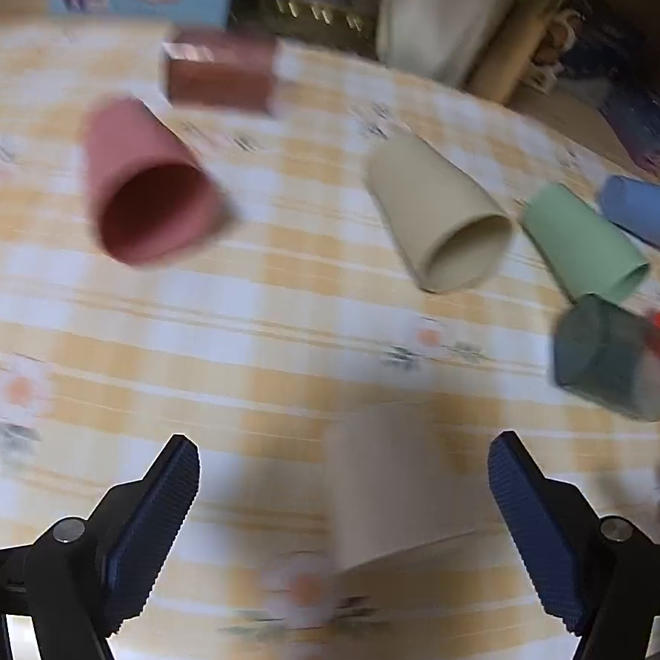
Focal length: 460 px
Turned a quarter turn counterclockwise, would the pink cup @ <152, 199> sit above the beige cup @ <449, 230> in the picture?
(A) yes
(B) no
(B) no
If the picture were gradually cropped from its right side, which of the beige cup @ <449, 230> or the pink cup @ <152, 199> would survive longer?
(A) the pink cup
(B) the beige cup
(A) the pink cup
